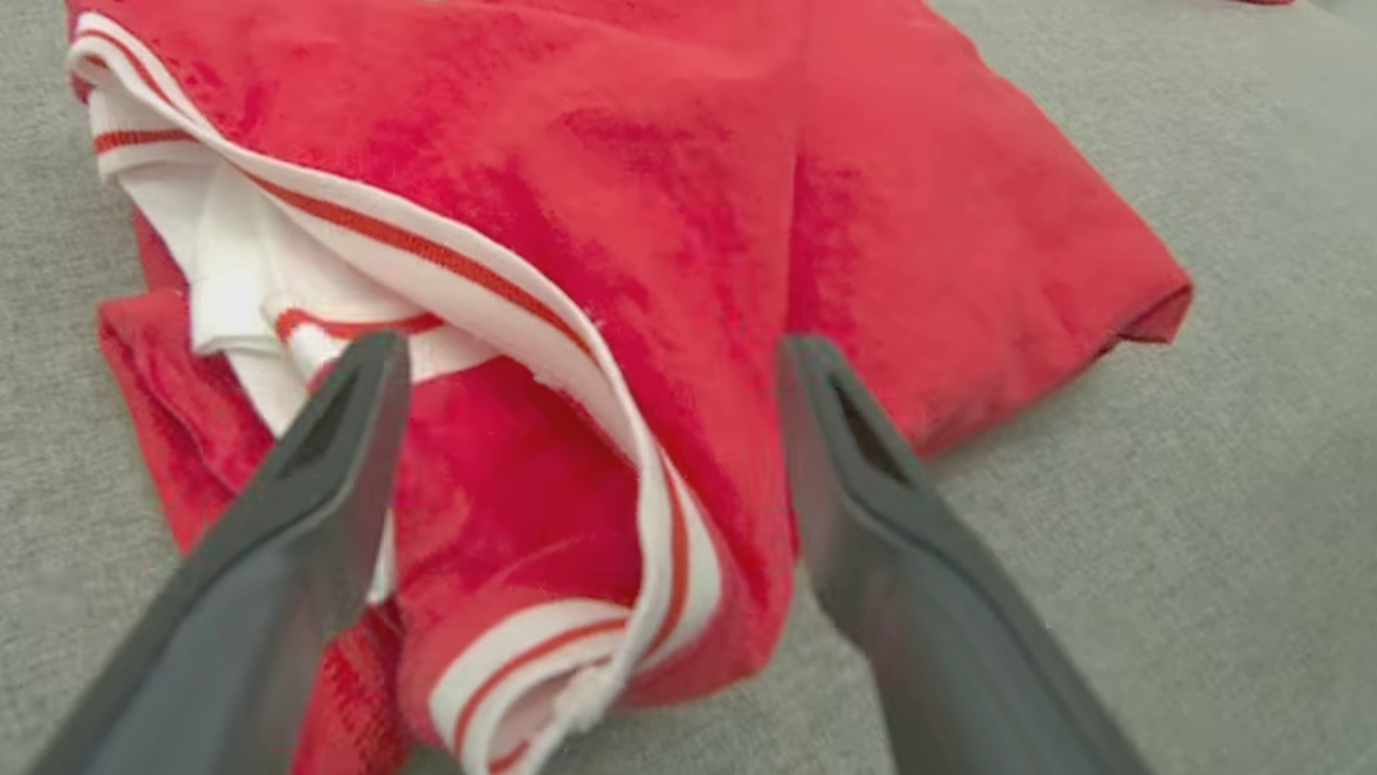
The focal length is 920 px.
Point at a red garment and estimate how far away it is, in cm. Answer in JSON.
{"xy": [651, 157], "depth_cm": 15.4}
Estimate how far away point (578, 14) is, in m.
0.186
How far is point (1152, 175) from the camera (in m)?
0.291
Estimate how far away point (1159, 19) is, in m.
0.393
